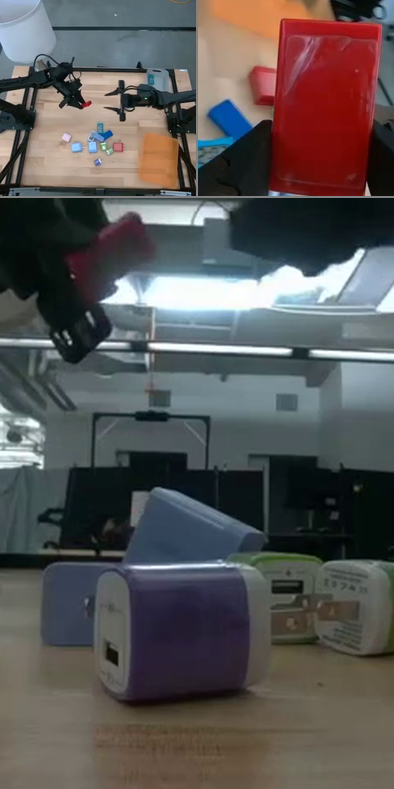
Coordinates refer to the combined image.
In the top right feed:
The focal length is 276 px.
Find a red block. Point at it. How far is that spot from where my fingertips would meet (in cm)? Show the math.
Where the fingertips would meet: at (314, 132), depth ≈ 11.0 cm
Red block: at (325, 109), depth ≈ 9.4 cm
Forward = object depth - fingertip depth = 9.4 - 11.0 = -1.6 cm
Right of the fingertips ≈ 0.2 cm
Down from the fingertips ≈ -1.1 cm
Distance = sqrt(forward^2 + right^2 + down^2) = sqrt((-1.6)^2 + 0.2^2 + (-1.1)^2) = 2.0 cm
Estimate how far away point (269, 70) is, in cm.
43.5
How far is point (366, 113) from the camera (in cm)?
9.2
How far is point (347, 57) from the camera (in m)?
0.092
